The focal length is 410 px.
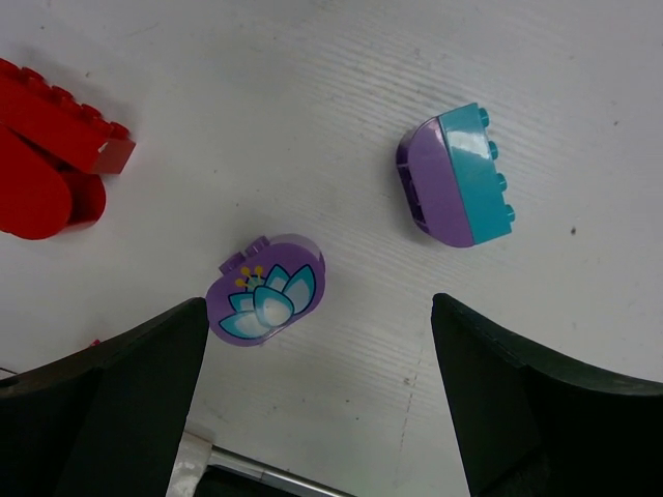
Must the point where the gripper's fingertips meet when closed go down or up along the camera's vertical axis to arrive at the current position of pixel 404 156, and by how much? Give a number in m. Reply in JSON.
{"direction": "up", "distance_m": 0.065}

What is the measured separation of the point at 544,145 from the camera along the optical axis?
218 millimetres

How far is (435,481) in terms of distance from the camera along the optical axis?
25.6cm

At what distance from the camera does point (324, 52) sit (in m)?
0.207

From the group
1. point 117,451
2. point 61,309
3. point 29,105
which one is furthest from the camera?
point 61,309

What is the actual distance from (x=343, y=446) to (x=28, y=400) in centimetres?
21.7

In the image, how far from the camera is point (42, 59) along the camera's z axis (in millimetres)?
205

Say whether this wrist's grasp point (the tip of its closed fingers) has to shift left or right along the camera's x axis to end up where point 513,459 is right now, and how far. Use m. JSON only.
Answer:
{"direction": "right", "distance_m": 0.042}

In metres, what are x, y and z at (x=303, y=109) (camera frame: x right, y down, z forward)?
(-0.016, -0.074, 0.212)

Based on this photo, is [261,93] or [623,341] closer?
[261,93]

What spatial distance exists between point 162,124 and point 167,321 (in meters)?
0.136

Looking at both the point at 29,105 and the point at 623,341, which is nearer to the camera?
the point at 29,105

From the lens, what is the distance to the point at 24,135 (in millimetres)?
182

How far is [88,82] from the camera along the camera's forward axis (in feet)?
0.682

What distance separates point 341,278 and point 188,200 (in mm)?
93

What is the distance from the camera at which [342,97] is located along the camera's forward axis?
212 mm

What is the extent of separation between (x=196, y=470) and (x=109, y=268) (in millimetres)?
132

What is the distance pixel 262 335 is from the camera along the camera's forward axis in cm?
20.2

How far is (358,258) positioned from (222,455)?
15.0cm

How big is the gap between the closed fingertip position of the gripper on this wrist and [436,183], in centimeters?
8.3

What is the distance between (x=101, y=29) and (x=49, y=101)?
5.1cm

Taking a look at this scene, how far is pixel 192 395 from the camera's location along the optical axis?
132mm

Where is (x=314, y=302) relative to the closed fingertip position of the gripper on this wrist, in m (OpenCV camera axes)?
(-0.004, 0.006, 0.050)

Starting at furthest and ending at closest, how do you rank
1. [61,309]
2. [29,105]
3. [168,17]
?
1. [61,309]
2. [168,17]
3. [29,105]

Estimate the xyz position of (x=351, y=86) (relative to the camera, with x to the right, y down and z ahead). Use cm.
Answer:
(0.9, -8.5, 21.1)

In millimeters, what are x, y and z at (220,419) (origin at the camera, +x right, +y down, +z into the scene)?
(-68, 101, 245)

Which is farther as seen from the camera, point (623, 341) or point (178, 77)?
point (623, 341)
